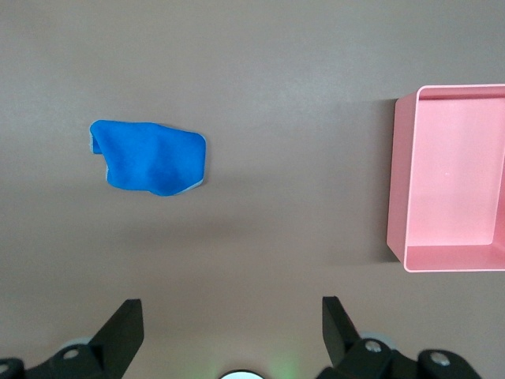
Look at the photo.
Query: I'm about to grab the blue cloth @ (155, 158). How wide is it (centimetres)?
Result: Something like 12.9 cm.
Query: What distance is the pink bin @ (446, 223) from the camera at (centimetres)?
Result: 62.2 cm or so.
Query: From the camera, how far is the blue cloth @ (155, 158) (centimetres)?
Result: The blue cloth @ (155, 158) sits about 58.8 cm away.
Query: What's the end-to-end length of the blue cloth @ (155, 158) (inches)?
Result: Approximately 7.6 in.
